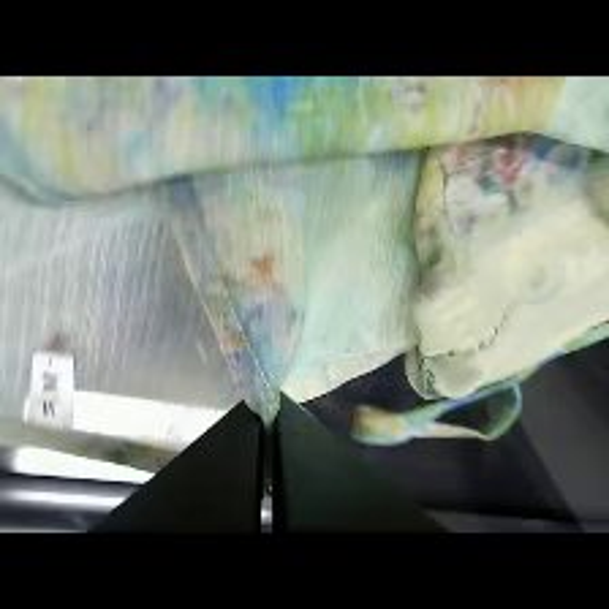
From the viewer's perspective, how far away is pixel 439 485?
0.252m

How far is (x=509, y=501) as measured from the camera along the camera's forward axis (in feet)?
0.861

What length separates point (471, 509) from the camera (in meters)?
0.261

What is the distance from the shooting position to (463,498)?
0.258m

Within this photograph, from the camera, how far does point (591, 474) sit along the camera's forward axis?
0.264 meters
